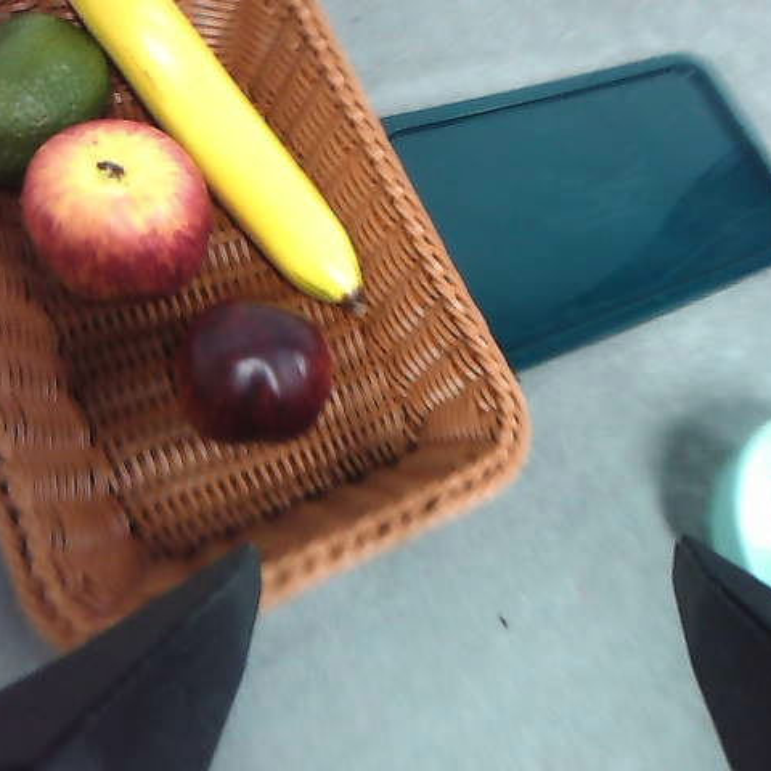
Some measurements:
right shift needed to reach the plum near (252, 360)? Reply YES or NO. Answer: NO
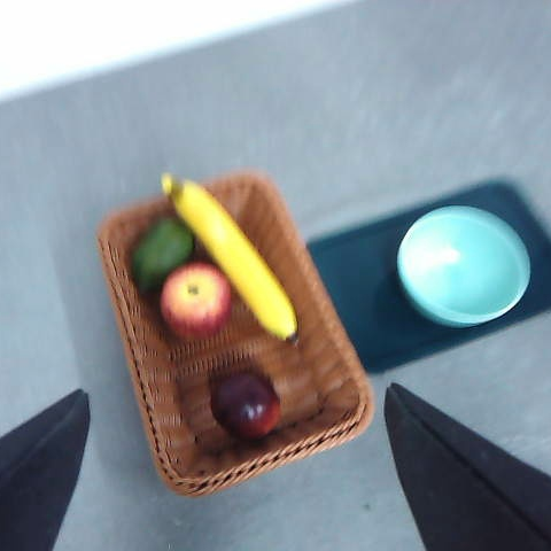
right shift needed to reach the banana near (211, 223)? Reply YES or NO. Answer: NO
